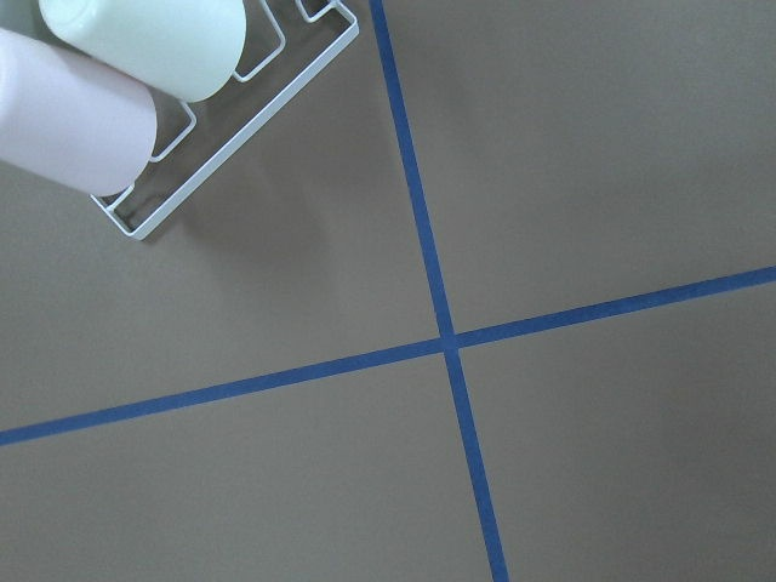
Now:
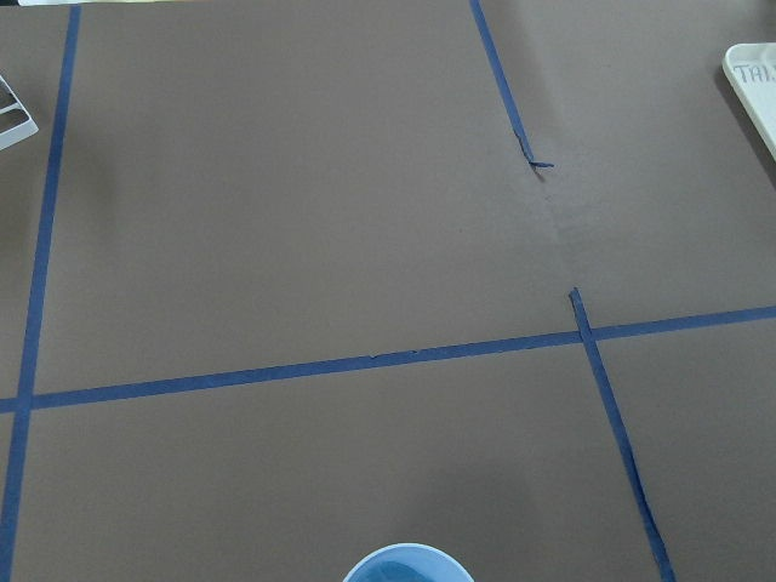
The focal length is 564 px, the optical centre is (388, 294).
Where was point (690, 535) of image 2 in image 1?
out of view
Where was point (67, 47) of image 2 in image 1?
out of view
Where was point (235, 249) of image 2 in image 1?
[619, 149]
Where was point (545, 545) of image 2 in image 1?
out of view
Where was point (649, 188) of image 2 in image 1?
out of view
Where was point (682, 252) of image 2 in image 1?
out of view
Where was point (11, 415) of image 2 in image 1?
[441, 355]
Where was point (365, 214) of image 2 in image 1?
[763, 83]
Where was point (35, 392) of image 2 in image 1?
[457, 330]
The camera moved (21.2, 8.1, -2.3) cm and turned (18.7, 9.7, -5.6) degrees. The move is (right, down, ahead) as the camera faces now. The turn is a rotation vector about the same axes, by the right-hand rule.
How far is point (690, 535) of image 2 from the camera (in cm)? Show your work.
Same point in image 1: out of view, so can't triangulate
Estimated depth ~ 37.4 cm
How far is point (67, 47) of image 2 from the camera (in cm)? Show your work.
Same point in image 1: out of view, so can't triangulate
Estimated depth ~ 51.8 cm
